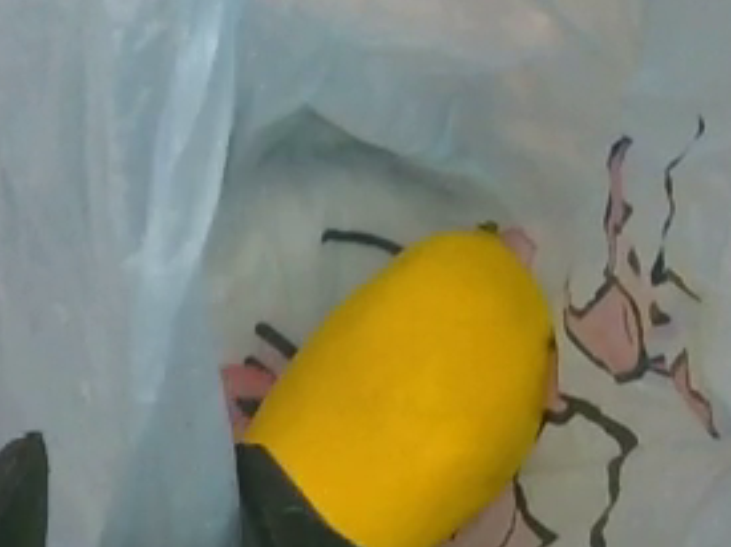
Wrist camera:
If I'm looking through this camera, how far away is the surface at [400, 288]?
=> 28.3 centimetres
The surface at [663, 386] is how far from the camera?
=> 31.5 centimetres
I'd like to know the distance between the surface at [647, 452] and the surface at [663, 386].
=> 2.0 centimetres
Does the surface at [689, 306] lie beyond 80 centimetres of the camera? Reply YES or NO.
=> NO
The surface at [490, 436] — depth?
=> 27.5 centimetres
